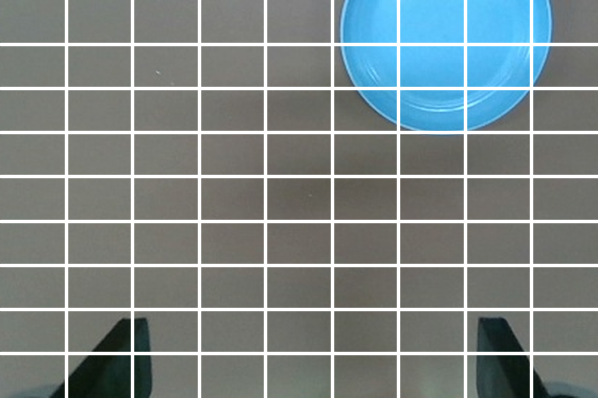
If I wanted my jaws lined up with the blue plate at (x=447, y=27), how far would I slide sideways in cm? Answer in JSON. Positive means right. {"right_cm": 10.2}
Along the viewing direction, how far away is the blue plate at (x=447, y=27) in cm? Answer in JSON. {"value_cm": 53.3}
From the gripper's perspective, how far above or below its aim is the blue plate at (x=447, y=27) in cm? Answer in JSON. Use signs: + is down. {"down_cm": -11.9}
